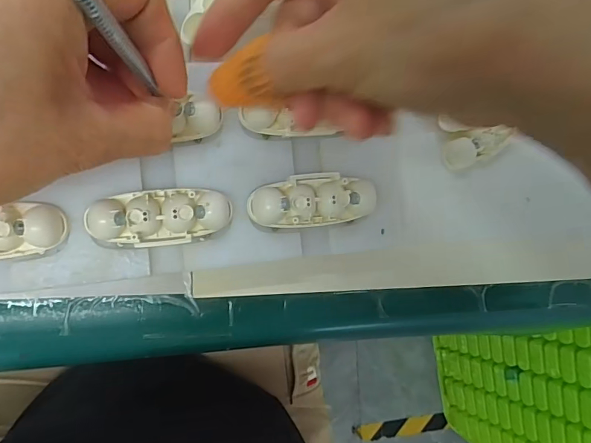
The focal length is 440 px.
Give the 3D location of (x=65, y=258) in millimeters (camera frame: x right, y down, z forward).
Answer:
(-104, 16, 194)

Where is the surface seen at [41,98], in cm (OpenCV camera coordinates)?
(-7.0, -3.4, 11.8)

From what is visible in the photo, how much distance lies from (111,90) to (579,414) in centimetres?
100.7

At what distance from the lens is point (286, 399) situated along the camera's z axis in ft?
1.262

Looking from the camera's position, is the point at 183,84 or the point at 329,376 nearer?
the point at 183,84

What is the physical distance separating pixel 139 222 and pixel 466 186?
18.7cm

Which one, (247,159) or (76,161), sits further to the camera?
(247,159)

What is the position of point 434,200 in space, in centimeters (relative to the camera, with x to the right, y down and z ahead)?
(8.1, -1.2, 25.9)

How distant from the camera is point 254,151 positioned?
216 mm

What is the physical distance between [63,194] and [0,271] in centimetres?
4.3

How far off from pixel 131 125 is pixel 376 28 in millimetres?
85

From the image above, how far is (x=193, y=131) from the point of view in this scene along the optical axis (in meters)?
0.203

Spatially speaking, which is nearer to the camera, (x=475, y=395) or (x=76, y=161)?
(x=76, y=161)

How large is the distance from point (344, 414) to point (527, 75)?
1159 mm

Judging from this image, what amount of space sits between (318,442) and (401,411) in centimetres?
84.9

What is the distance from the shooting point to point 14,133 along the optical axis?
0.378 feet

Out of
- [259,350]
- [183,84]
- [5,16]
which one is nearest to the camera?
[5,16]

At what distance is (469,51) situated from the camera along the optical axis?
11.3 centimetres

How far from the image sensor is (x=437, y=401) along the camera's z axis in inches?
46.69

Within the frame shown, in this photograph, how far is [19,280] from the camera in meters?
0.190

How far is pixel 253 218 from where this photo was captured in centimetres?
21.3

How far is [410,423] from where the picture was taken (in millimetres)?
1175

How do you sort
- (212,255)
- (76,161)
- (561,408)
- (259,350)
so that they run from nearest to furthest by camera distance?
(76,161)
(212,255)
(259,350)
(561,408)
